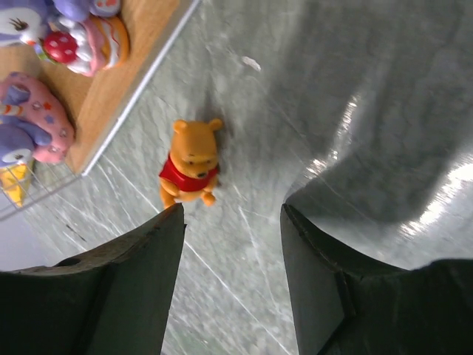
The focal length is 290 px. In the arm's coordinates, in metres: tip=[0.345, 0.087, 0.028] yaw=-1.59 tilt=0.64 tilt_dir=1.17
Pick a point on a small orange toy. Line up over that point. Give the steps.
Small orange toy: pixel (188, 177)
Spot straight below the gripper: (250, 194)
Offset right in the picture ~ -0.022 m
Offset up in the picture ~ 0.017 m
Picture right, in the arm's axes = (cos(yaw), sin(yaw)) = (cos(-1.59), sin(-1.59)) = (-0.019, -1.000)
Picture up, in the arm's axes = (-sin(yaw), cos(yaw)) = (1.000, -0.019)
Move = offset right * picture right + offset up * picture up = -0.022 * (-0.019, -1.000) + 0.017 * (1.000, -0.019) = (0.017, 0.022) m
New position = tip + move = (0.345, 0.087) + (0.017, 0.022) = (0.362, 0.109) m
Distance to move = sqrt(0.017**2 + 0.022**2) = 0.028 m
Lined up before moving (within 0.02 m)? 0.028 >= 0.02, so no
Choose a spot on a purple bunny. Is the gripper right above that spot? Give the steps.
Purple bunny: pixel (77, 11)
Spot straight below the gripper: (250, 194)
Offset right in the picture ~ -0.054 m
Offset up in the picture ~ 0.089 m
Picture right, in the arm's axes = (cos(yaw), sin(yaw)) = (cos(-1.59), sin(-1.59)) = (-0.019, -1.000)
Picture up, in the arm's axes = (-sin(yaw), cos(yaw)) = (1.000, -0.019)
Move = offset right * picture right + offset up * picture up = -0.054 * (-0.019, -1.000) + 0.089 * (1.000, -0.019) = (0.090, 0.052) m
New position = tip + move = (0.345, 0.087) + (0.090, 0.052) = (0.435, 0.139) m
Distance to move = sqrt(0.090**2 + 0.052**2) = 0.104 m
Lined up (within 0.02 m)? 0.104 >= 0.02, so no
